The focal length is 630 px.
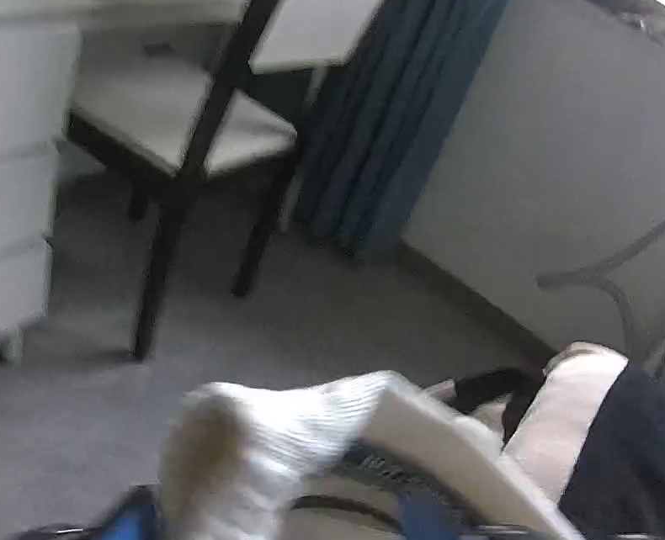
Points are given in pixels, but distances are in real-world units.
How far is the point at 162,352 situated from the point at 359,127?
719 millimetres

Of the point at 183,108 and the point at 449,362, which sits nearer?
the point at 183,108

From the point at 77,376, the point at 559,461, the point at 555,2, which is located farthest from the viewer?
the point at 555,2

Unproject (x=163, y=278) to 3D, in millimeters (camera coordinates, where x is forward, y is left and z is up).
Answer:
(1061, 290, -12)

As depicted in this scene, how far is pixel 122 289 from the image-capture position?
4.253 feet

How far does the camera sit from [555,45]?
1358 mm

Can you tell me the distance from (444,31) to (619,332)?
2.729 feet

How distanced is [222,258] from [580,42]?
3.296 ft

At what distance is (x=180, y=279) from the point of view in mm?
1394

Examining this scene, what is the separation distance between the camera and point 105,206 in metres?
1.493

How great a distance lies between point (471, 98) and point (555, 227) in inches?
14.77

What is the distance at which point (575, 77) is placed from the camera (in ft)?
4.450

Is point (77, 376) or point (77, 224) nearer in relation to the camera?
point (77, 376)

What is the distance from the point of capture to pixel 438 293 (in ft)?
5.594

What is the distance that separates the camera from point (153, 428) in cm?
105.0

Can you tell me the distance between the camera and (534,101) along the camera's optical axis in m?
1.423

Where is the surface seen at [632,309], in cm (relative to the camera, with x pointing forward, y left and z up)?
(138.8, -72.1, -7.7)

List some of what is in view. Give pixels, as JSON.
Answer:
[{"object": "cream ribbed-cuff knit garment", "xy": [278, 438]}]
